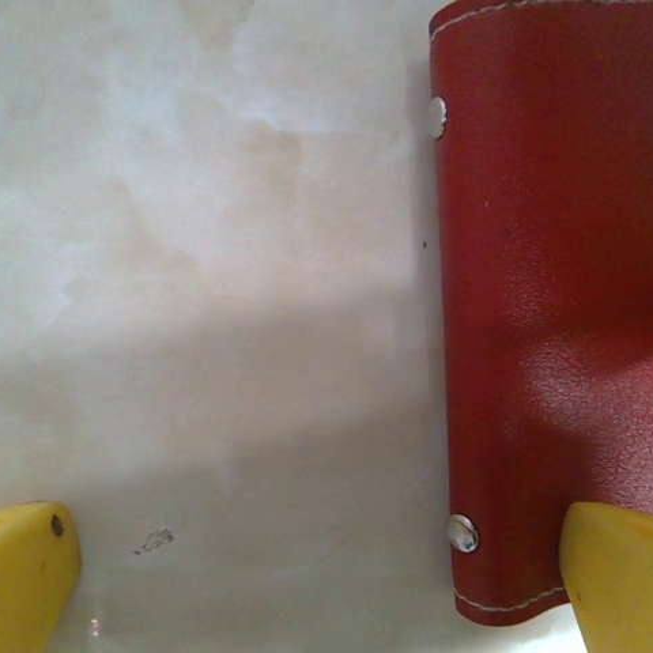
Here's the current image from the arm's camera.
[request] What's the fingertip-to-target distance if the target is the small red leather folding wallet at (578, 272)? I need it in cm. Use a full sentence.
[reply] Measured at the fingertips, my distance to the small red leather folding wallet at (578, 272) is 6.2cm.
